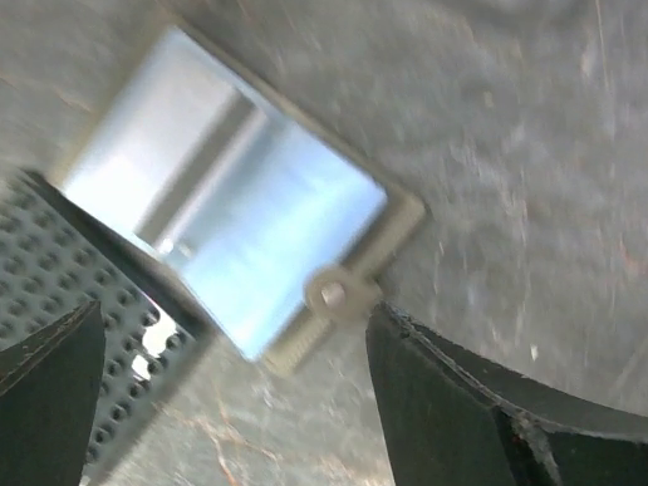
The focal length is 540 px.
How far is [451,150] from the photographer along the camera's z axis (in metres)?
0.25

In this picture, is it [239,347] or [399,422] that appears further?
[239,347]

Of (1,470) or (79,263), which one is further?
(79,263)

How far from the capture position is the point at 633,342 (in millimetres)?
238

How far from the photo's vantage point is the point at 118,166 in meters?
0.25

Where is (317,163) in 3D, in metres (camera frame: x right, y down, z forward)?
(-0.004, -0.035, 0.244)

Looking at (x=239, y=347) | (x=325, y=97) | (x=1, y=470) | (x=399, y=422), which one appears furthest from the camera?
(x=325, y=97)

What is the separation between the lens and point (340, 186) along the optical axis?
0.770ft

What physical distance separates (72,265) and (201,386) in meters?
0.09

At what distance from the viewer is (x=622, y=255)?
0.783ft

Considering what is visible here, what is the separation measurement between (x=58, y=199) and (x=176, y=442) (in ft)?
0.48

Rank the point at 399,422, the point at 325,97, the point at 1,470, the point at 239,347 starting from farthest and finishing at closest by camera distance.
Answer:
the point at 325,97, the point at 239,347, the point at 399,422, the point at 1,470

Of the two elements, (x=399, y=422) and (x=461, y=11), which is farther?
(x=461, y=11)

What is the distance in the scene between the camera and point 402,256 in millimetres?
254

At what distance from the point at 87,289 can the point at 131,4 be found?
15.4 cm

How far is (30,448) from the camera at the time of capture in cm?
8.5

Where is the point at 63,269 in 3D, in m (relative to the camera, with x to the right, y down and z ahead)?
(-0.135, 0.014, 0.265)

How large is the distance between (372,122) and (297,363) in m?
0.12

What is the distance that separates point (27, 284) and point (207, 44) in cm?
15.7

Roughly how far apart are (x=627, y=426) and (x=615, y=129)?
0.647 ft

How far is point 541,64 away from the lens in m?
0.24

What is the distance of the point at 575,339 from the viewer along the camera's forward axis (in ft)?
0.79

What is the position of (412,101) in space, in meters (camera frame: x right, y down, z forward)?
(0.039, -0.064, 0.253)
